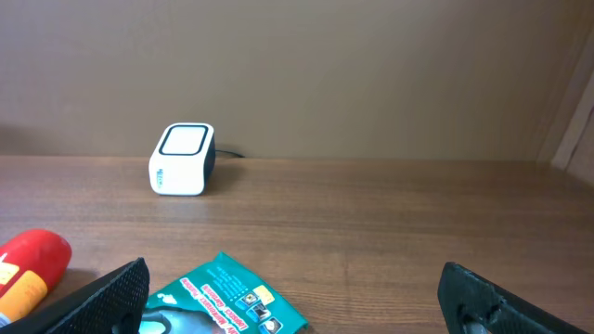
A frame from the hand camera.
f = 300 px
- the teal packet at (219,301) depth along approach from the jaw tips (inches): 5
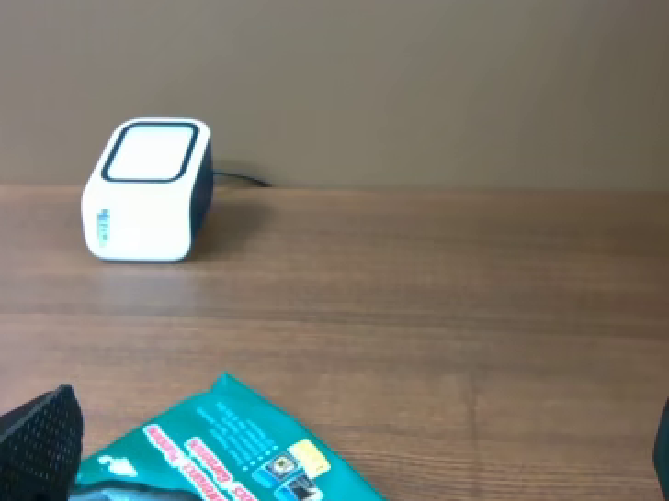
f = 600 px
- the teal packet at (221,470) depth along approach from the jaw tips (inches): 5
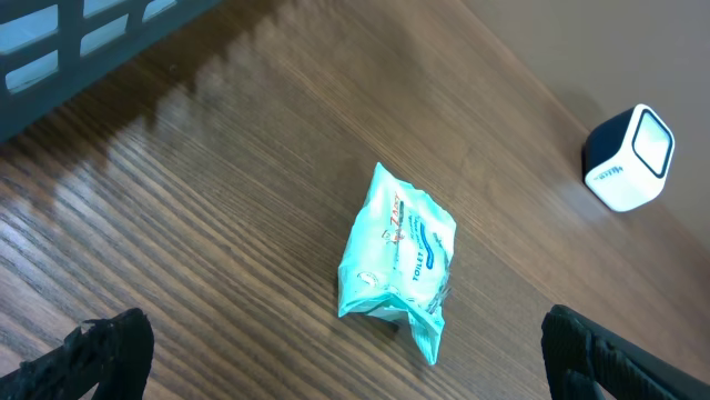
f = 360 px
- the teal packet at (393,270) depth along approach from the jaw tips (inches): 4
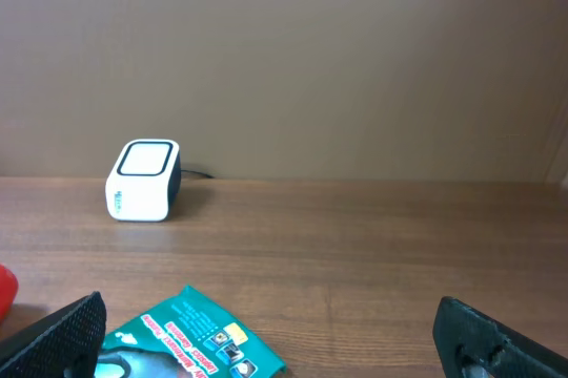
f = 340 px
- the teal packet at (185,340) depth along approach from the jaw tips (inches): 5
